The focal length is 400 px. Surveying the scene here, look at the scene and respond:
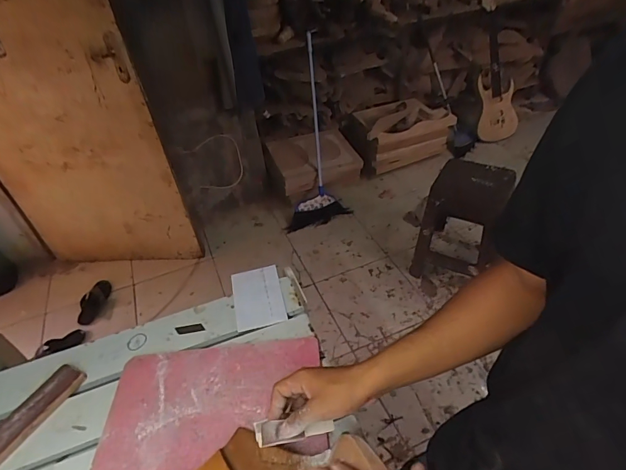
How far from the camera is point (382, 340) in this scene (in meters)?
1.59

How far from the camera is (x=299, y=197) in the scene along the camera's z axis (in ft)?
7.44

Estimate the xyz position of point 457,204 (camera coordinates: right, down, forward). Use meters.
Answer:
(0.568, -0.119, 1.566)

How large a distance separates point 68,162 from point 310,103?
130.3 cm

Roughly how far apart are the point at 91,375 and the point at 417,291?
1.35 metres

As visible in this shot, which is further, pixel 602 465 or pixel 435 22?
pixel 435 22

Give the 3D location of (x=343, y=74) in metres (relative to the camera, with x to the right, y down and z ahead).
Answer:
(0.174, -0.906, 2.247)

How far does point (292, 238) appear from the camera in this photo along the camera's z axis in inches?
80.31

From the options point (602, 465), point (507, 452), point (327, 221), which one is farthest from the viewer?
point (327, 221)

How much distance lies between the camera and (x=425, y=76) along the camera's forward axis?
243.4cm

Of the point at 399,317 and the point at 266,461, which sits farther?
the point at 399,317

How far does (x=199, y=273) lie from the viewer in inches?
77.13

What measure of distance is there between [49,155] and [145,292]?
70.3cm

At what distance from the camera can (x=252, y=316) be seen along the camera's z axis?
74.8 cm

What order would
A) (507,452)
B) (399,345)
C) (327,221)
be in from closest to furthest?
(507,452) → (399,345) → (327,221)

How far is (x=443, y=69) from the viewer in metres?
2.40

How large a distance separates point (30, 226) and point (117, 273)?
0.46 meters

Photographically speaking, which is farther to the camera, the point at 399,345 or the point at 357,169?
the point at 357,169

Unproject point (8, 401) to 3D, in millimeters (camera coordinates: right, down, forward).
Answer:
(-507, 276, 662)

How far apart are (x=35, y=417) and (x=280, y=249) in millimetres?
1448

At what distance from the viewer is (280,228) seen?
6.995ft

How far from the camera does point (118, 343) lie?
72.0cm

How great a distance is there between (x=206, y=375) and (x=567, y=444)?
52.3cm
